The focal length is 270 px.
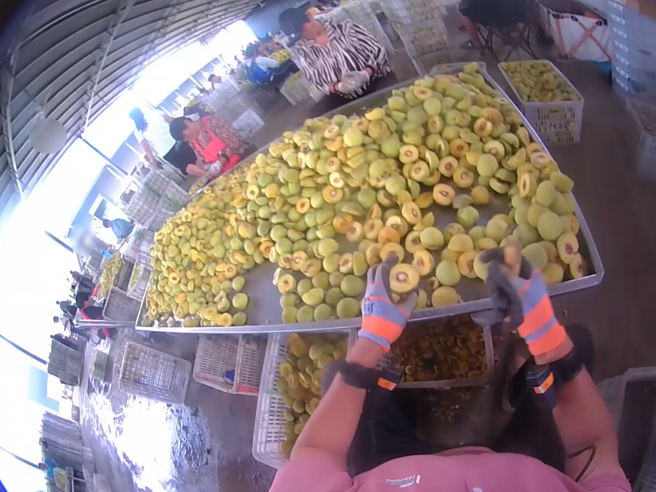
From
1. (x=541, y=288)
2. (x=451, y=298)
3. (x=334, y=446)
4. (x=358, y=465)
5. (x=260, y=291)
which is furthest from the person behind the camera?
(x=260, y=291)

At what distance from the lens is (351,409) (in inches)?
14.68

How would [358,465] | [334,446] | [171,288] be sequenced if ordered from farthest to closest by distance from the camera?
[171,288] → [358,465] → [334,446]

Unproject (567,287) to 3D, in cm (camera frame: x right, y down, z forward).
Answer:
(46.3, 7.3, 36.3)

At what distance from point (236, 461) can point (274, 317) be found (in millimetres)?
987

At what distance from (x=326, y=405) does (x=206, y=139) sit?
7.614 feet

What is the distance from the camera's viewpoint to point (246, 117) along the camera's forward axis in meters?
3.590

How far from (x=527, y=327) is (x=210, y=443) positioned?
1.798m

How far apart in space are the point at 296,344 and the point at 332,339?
0.138 m

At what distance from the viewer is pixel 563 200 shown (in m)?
0.411

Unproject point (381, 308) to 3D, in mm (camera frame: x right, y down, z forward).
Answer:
(85, 99, 414)

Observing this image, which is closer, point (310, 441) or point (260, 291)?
point (310, 441)

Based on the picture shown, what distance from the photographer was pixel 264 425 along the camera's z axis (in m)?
0.804

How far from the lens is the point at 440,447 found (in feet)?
2.120

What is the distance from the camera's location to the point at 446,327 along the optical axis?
787 mm

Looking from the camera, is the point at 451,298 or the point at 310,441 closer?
the point at 310,441

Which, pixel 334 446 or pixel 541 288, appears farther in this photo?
pixel 334 446

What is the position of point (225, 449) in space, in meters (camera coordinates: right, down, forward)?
(-0.627, 1.146, 1.136)

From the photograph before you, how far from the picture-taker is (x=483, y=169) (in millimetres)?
609

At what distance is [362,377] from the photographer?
387 millimetres

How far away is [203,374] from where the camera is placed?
1212 mm

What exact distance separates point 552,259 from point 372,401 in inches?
17.61

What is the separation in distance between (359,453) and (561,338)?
1.287 ft
